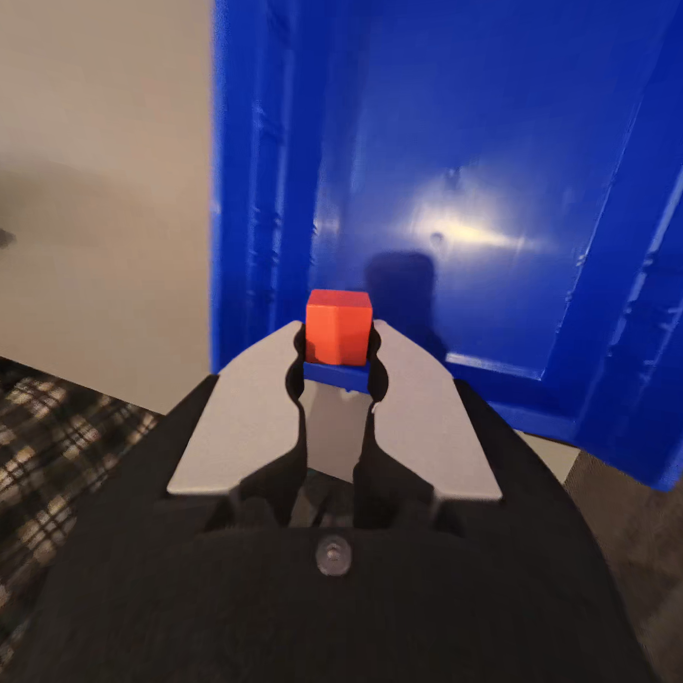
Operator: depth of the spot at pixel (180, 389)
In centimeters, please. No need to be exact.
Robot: 31 cm, roughly.
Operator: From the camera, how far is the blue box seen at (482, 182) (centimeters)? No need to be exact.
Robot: It's roughly 20 cm from the lens.
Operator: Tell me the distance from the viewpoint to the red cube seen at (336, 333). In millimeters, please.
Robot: Its depth is about 119 mm.
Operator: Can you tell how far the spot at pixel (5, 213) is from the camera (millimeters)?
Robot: The depth is 319 mm.
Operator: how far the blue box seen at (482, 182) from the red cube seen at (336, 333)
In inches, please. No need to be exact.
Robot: 6 in or so.
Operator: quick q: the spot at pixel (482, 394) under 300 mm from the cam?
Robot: Yes.
